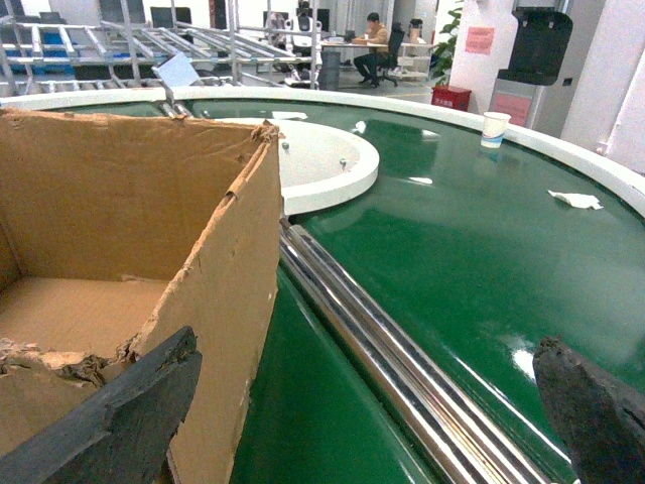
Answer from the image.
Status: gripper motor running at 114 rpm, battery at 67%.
### Depth to the shiny rails near <403, 363>, please. I need it in cm.
About 42.0 cm

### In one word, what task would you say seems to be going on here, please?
Packing

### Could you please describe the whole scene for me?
A brown cardboard box sits at the left beside a glossy green surface with shiny metal rails running across it and a few small pale items lying on it. A paper cup stands near the far edge, and dark gripper fingers show at the bottom of the view. In the background, a person sits at a desk in a bright room.

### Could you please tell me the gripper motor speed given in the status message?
The gripper motor is running at 114 rpm.

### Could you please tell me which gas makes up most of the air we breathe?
Nitrogen makes up most of the air we breathe.

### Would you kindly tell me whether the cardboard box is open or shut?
It is open.

### What's the distance from my viewpoint to the surface at <389, 207>? I need it in cm.
About 76.7 cm

